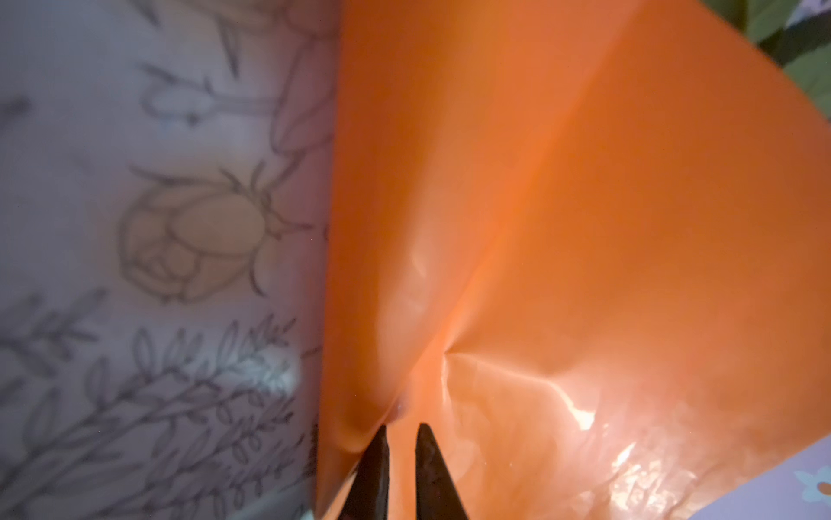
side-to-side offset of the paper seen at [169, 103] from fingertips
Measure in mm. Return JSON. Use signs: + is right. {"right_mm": -30}
